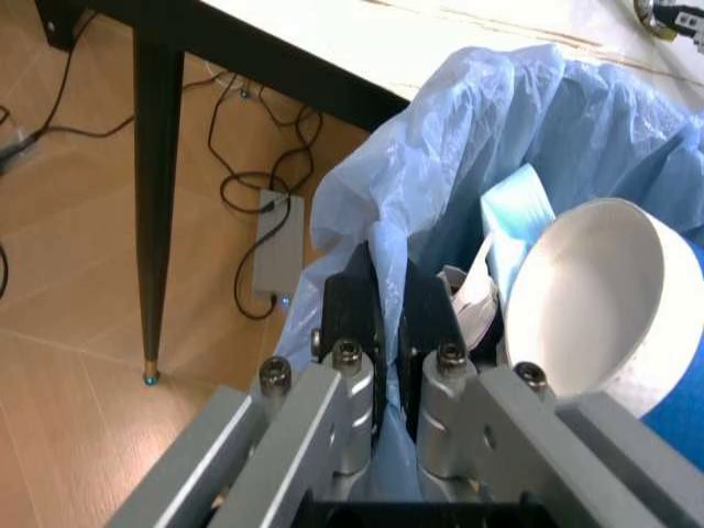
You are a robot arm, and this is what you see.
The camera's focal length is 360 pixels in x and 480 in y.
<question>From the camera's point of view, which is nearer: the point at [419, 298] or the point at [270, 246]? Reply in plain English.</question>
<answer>The nearer to the camera, of the point at [419, 298] and the point at [270, 246], is the point at [419, 298].</answer>
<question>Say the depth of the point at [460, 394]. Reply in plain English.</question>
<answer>Relative to the camera, the point at [460, 394] sits at a depth of 8.8 cm.</answer>
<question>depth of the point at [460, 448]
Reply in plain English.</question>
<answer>In camera coordinates, the point at [460, 448] has a depth of 9.0 cm.</answer>
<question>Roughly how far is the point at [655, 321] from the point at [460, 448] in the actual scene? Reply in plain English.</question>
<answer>The distance of the point at [655, 321] from the point at [460, 448] is about 7.7 cm.</answer>
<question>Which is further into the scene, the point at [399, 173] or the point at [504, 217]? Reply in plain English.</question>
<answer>Of the point at [399, 173] and the point at [504, 217], the more distant from the viewpoint is the point at [504, 217].</answer>
